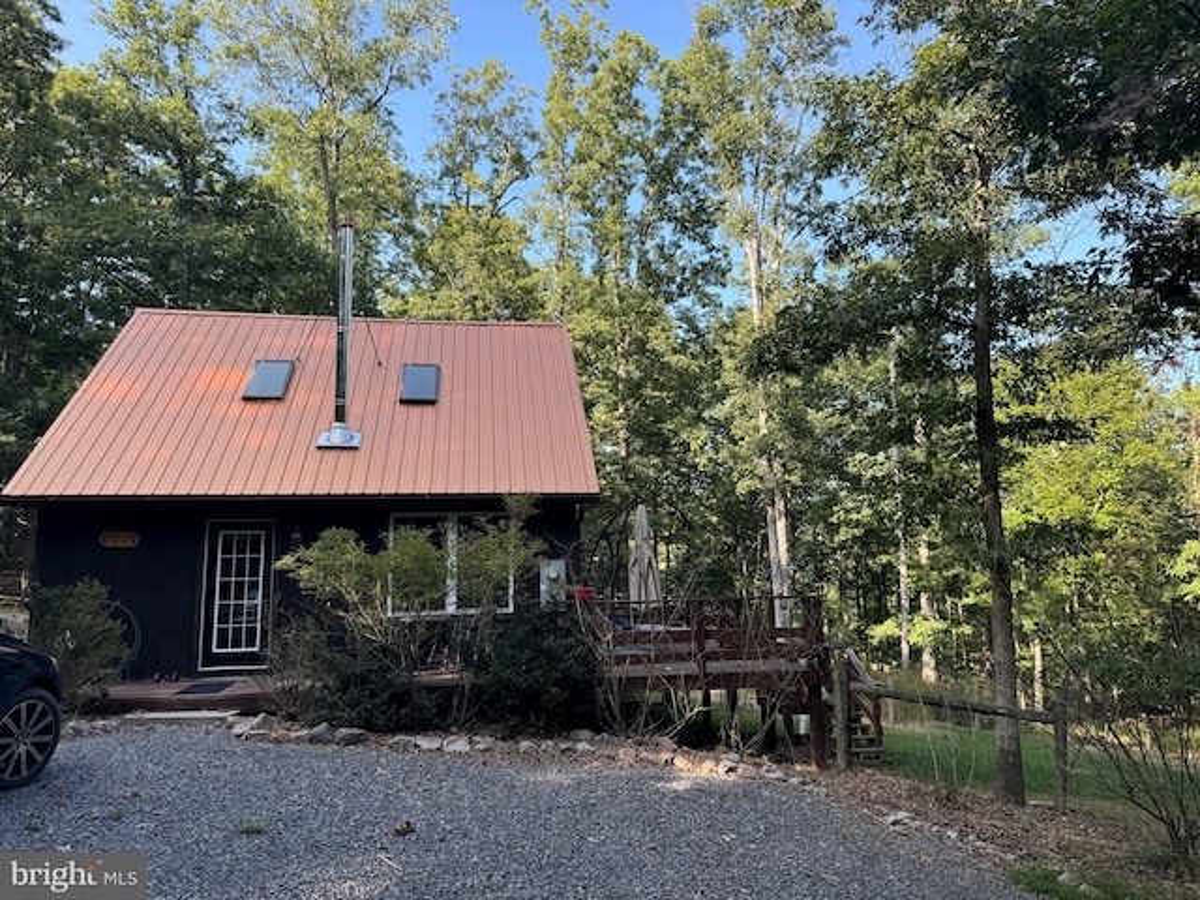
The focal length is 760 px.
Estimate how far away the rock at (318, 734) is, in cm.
700.0
